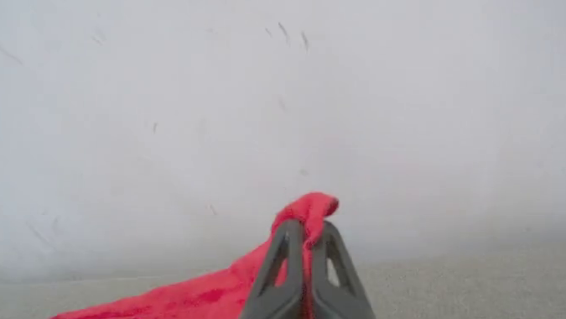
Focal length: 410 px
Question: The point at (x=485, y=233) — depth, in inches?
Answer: roughly 20 inches

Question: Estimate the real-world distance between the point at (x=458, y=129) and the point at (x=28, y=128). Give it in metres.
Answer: roughly 0.48 metres

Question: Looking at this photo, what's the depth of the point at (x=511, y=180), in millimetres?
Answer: roughly 461 millimetres

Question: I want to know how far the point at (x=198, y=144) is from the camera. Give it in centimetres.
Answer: roughly 48 centimetres

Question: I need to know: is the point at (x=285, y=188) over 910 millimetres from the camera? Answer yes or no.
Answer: no

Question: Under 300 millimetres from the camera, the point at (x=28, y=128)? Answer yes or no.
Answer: no

